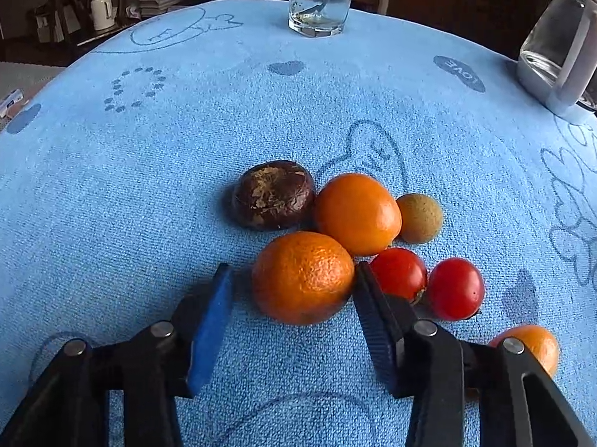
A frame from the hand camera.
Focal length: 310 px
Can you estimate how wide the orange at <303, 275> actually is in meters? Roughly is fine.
0.04 m
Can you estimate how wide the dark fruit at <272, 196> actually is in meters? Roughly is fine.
0.04 m
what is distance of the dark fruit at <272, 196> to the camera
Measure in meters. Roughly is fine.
0.14 m
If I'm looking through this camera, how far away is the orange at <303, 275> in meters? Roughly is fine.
0.10 m
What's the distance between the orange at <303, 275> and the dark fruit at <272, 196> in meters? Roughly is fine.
0.04 m
